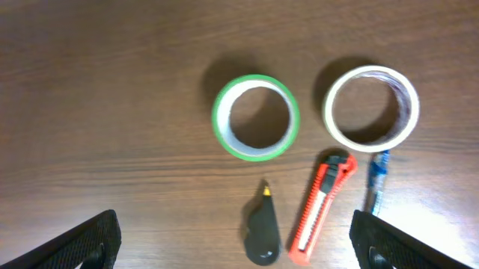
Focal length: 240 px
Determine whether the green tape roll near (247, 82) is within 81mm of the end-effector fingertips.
No.
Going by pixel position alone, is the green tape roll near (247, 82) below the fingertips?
No.
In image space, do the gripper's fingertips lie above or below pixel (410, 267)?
Above.
